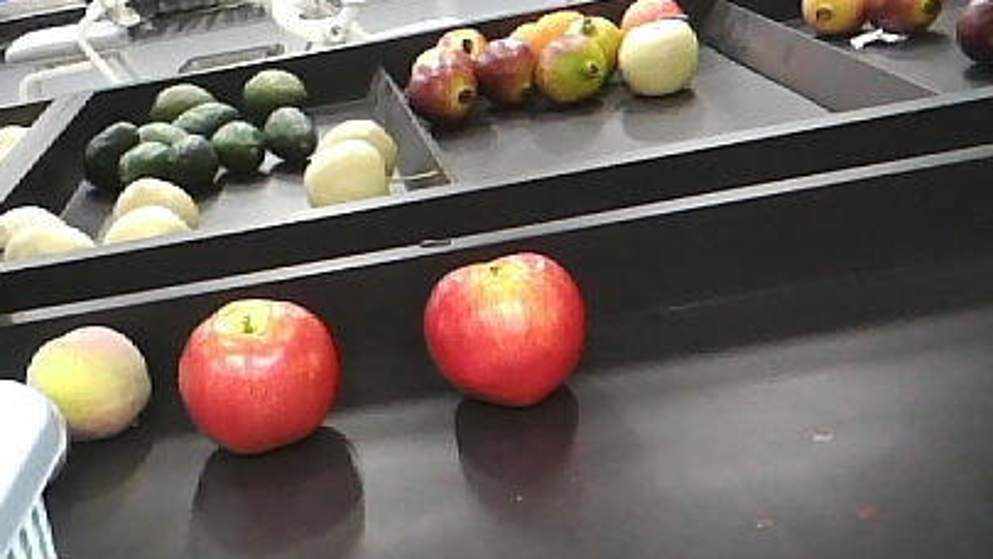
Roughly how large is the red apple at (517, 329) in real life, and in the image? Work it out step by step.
Actual size ≈ 9.6 cm
Endpoints: (425, 329), (584, 329)
Size in the image = 584 - 425 = 159 px
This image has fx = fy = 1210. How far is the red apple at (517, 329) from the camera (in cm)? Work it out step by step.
Distance = focal length × actual size / size in the image = 1210 × 9.6 / 159 = 73.1 cm
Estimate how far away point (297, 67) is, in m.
1.59
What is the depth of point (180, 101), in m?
1.53
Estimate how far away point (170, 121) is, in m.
1.54
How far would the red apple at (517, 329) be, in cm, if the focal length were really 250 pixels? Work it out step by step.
Distance = focal length × actual size / size in the image = 250 × 9.6 / 159 = 15.1 cm
